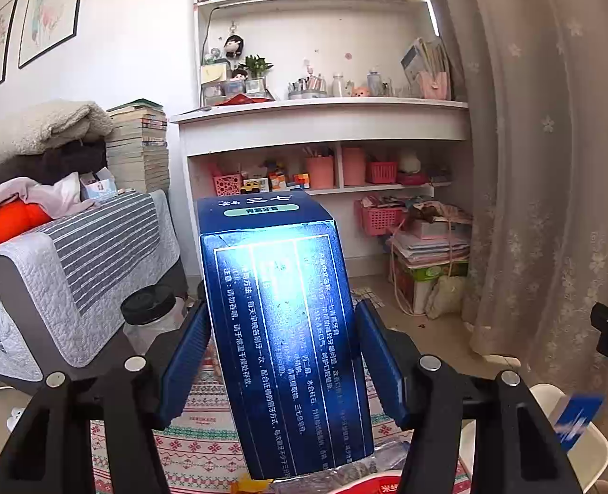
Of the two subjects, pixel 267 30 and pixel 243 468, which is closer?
pixel 243 468

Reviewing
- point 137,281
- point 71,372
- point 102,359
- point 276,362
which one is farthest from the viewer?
point 137,281

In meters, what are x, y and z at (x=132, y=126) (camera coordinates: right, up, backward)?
(-0.596, 0.419, -0.826)

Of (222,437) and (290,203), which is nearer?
(290,203)

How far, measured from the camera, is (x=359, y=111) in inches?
29.35

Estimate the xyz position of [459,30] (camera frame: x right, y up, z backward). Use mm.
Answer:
(477, 623, -588)

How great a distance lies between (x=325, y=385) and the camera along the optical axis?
0.342 feet

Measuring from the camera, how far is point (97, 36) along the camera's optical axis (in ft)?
2.758

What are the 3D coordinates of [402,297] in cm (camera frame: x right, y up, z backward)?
(39.4, -20.1, -110.6)

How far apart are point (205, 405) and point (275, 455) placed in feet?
1.163

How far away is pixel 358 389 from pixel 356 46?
133.5cm

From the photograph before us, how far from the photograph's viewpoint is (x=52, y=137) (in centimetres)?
52.0

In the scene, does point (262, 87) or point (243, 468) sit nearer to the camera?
point (243, 468)

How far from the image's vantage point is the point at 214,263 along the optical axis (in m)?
0.100

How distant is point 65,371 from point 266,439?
0.667 meters

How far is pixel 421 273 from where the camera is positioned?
0.951m

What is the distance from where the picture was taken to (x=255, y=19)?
3.155ft

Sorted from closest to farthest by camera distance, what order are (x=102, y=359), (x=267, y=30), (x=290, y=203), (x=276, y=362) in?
(x=276, y=362) < (x=290, y=203) < (x=102, y=359) < (x=267, y=30)

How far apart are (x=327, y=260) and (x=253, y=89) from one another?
41.32 inches

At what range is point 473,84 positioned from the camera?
0.627 m

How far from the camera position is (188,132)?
0.732 meters

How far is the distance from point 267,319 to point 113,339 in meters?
0.768

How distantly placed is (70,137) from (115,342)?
61.9 cm
